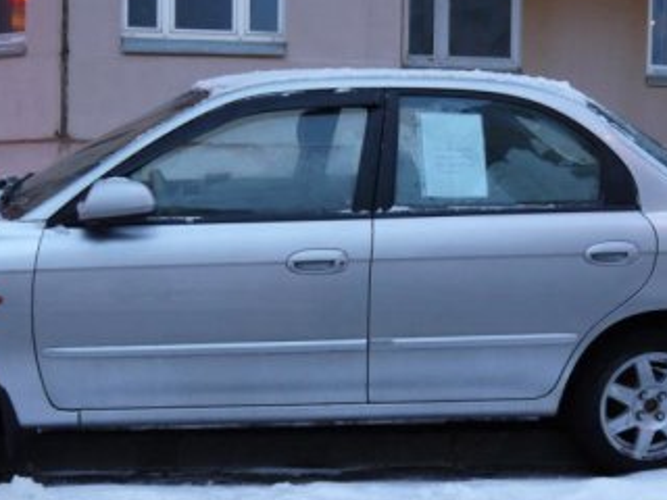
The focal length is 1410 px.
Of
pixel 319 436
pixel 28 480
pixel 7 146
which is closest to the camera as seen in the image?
pixel 28 480

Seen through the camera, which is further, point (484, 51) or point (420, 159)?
point (484, 51)

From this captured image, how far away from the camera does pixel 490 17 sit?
13.4m

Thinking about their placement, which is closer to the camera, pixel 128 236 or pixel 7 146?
pixel 128 236

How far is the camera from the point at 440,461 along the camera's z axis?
656 centimetres

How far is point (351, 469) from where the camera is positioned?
20.9 feet

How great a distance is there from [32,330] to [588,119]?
2.58 m

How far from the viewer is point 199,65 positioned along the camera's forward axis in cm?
1159

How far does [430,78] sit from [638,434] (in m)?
1.81

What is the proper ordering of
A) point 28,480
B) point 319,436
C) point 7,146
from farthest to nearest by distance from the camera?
point 7,146 > point 319,436 > point 28,480

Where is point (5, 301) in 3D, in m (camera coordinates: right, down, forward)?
(-1.33, 0.21, 5.67)

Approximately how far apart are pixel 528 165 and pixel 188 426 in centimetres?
187

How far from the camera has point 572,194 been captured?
20.3 feet

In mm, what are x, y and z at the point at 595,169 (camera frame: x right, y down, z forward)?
(1147, -351, 6217)

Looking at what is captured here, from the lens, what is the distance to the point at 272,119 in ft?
20.0

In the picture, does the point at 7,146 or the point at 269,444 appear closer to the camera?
the point at 269,444

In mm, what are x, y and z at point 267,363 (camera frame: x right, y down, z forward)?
(-273, 473, 5850)

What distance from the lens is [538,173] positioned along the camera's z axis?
6205 millimetres

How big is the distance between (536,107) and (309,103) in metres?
1.01

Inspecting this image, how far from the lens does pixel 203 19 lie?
1176 centimetres

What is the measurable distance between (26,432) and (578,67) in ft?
28.1

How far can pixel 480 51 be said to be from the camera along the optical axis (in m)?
13.3

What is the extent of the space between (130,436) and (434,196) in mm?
1854
